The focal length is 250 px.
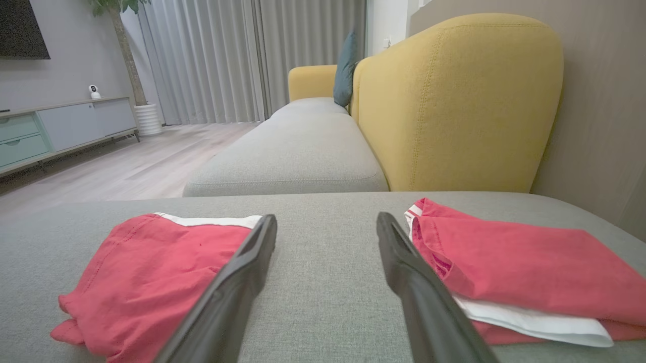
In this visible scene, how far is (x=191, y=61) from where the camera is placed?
11.116 ft

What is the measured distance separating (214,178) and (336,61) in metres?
3.32

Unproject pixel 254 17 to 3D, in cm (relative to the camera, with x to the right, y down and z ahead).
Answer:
(-88.9, -237.8, 314.9)

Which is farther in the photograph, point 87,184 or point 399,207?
point 87,184

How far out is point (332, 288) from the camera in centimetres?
23.8

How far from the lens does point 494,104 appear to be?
478 millimetres

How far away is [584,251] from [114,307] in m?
0.42

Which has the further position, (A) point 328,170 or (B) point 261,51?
(B) point 261,51

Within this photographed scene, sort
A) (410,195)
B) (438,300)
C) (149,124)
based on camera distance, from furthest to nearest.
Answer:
(149,124) > (410,195) > (438,300)

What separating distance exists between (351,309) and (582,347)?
0.18 m

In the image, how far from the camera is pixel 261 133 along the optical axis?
1012mm

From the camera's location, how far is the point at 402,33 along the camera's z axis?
163.0 cm

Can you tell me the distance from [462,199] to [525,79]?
0.877ft

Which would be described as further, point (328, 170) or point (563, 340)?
point (328, 170)

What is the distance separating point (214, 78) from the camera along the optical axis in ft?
11.41

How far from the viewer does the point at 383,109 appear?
769 millimetres

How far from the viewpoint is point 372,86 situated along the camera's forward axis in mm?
995

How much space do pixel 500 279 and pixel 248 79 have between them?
391.8 centimetres

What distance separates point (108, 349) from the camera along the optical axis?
0.538 ft

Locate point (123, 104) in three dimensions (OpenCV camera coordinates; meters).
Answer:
(-2.093, -1.023, 2.540)

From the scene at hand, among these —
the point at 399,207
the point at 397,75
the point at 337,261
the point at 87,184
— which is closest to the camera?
the point at 337,261

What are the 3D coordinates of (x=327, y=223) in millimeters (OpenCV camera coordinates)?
(5, 30, 344)

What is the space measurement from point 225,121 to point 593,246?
4.11 m
